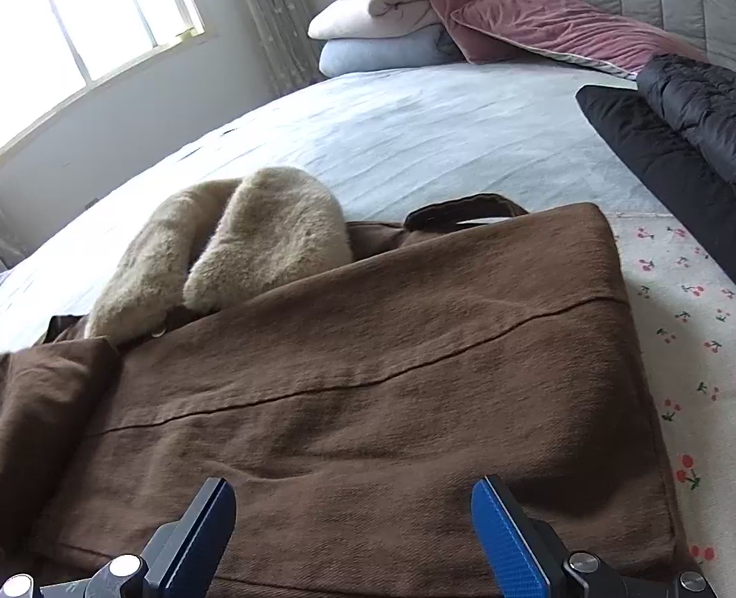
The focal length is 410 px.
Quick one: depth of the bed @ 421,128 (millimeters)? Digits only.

593

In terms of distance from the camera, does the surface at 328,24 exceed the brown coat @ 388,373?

Yes.

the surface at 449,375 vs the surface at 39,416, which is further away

surface at 39,416

